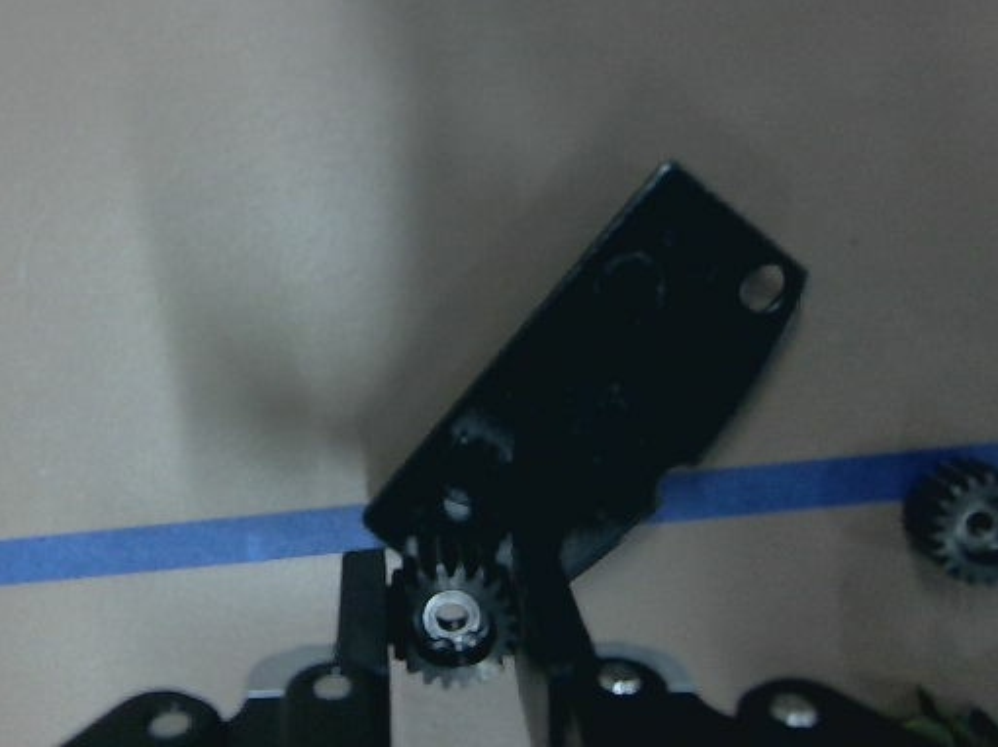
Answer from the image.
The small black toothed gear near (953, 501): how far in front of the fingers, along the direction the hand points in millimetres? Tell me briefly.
Looks like 13 mm.
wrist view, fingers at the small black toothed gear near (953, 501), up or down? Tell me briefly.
I'd say up.
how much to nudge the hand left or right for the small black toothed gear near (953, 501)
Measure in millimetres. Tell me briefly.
Probably 96 mm right.
